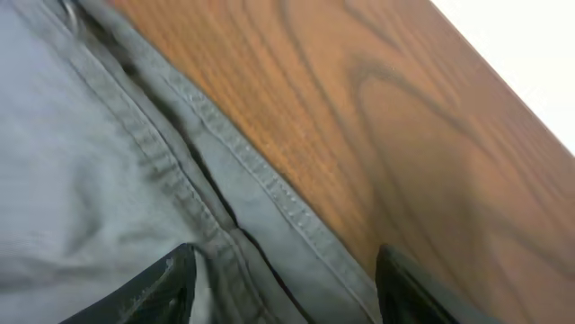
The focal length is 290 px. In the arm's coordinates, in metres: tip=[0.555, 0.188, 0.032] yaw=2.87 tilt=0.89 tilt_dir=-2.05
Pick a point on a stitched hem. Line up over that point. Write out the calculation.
Stitched hem: at (270, 193)
Where the gripper would land: (264, 275)
Offset right in the picture ≈ 0.002 m
Offset up in the picture ≈ 0.037 m
Picture right, in the arm's axes = (cos(yaw), sin(yaw)) = (cos(2.87), sin(2.87)) = (-0.963, 0.268)
Picture up, in the arm's axes = (-sin(yaw), cos(yaw)) = (-0.268, -0.963)
Move = offset right × picture right + offset up × picture up = 0.002 × (-0.963, 0.268) + 0.037 × (-0.268, -0.963) = (-0.012, -0.035) m
Goal = tip + move = (0.555, 0.188) + (-0.012, -0.035) = (0.543, 0.153) m
Distance to move = √((-0.012)² + (-0.035)²) = 0.037 m
Lined up before the move (within 0.02 m)? 0.037 ≥ 0.02, so no
